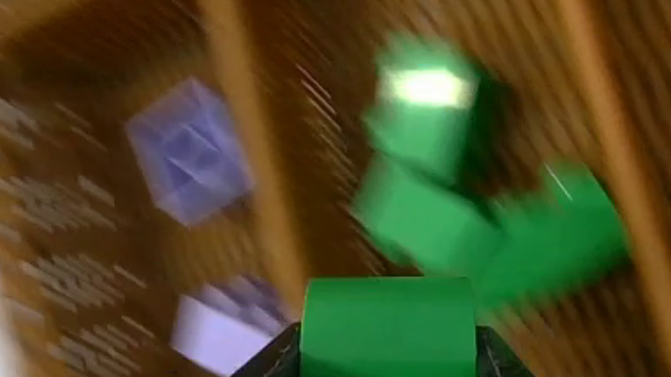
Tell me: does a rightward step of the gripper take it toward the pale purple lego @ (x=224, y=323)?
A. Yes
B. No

B

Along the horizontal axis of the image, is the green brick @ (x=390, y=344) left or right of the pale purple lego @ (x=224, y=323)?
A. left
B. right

B

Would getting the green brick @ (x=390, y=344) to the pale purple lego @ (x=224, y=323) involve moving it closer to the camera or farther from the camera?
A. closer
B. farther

B

